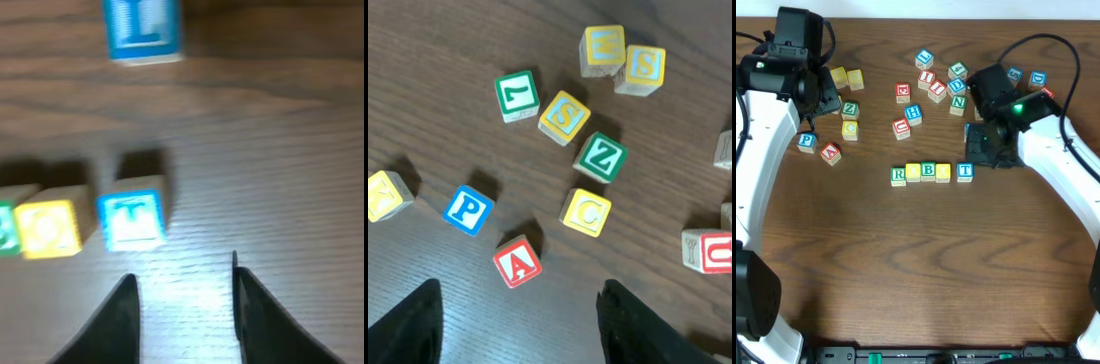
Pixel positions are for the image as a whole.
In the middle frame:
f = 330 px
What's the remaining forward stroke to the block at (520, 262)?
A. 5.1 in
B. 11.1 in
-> A
